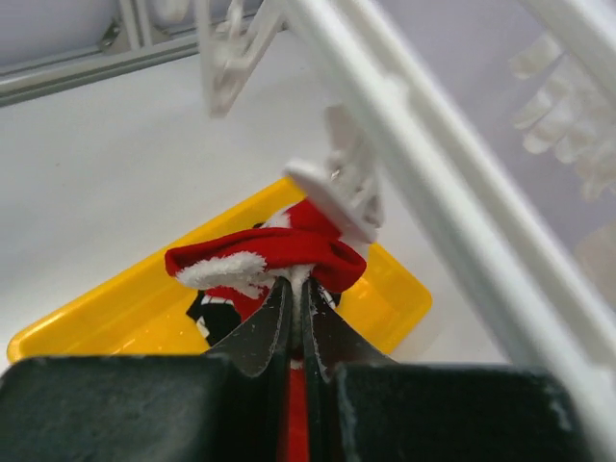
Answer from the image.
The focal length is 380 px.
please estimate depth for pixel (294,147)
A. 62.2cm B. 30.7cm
A

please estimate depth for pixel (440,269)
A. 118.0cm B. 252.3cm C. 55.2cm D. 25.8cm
C

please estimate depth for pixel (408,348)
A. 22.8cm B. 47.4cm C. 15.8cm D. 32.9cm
B

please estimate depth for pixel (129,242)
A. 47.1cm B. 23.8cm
A

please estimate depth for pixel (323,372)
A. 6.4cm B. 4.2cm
A

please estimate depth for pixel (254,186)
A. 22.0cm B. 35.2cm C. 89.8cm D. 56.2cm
D

